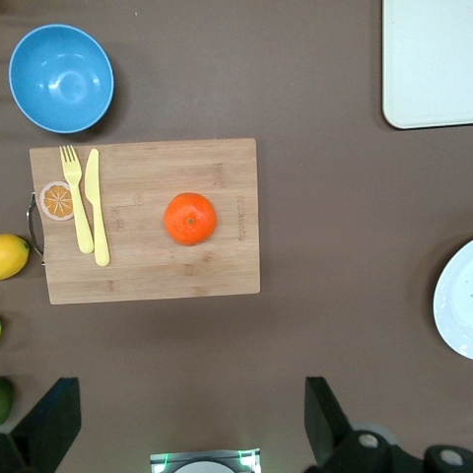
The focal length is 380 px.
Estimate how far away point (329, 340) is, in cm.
63.6
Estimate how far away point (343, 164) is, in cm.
58.6
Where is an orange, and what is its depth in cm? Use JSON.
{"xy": [189, 214], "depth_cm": 52.1}
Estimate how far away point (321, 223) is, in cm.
60.0
